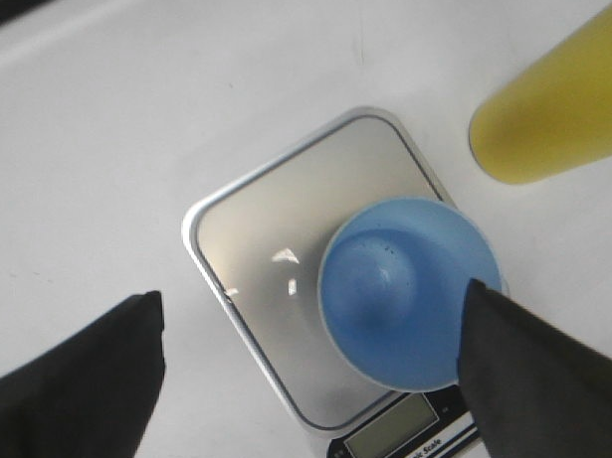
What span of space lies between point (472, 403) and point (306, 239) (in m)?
0.171

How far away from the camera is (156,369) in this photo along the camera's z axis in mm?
104

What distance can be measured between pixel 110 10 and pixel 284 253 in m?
0.192

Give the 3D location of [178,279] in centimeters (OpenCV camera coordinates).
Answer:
(-7.7, 3.1, 29.8)

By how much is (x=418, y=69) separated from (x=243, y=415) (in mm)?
245

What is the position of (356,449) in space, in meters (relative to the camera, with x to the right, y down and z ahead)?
(0.028, 0.124, 0.280)

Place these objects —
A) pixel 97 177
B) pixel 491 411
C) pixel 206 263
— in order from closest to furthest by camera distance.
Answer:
pixel 491 411
pixel 206 263
pixel 97 177

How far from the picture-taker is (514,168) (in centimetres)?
28.6

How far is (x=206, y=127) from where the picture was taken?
0.306 metres

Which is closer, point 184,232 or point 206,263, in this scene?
point 206,263

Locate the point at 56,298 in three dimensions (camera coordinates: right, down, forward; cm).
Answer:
(-14.6, 4.1, 29.2)

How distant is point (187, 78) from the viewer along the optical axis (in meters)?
0.308

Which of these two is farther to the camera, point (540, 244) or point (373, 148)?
point (540, 244)

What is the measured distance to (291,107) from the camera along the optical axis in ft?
1.023

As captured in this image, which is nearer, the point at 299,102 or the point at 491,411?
the point at 491,411

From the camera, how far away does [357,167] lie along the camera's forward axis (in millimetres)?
273

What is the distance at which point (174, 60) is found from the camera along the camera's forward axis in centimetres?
30.8

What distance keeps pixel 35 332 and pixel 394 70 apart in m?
0.273

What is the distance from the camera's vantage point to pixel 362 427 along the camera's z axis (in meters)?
0.275

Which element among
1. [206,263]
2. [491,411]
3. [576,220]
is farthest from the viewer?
[576,220]

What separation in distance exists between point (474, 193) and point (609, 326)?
0.122m

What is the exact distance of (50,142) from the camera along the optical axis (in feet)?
0.977

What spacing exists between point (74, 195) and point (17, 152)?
42 millimetres
